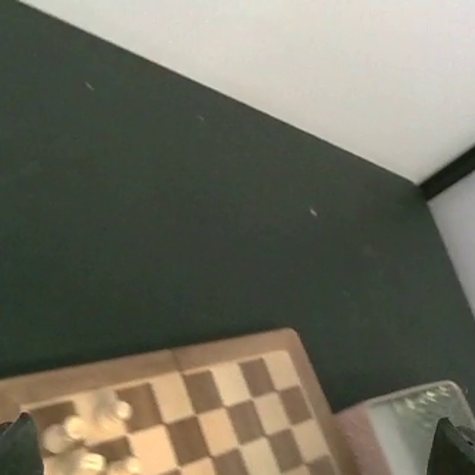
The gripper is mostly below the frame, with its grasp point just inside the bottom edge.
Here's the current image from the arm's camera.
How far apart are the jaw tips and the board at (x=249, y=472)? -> approx. 33 cm
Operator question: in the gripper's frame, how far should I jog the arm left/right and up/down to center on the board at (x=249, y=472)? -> right 1 cm, down 24 cm
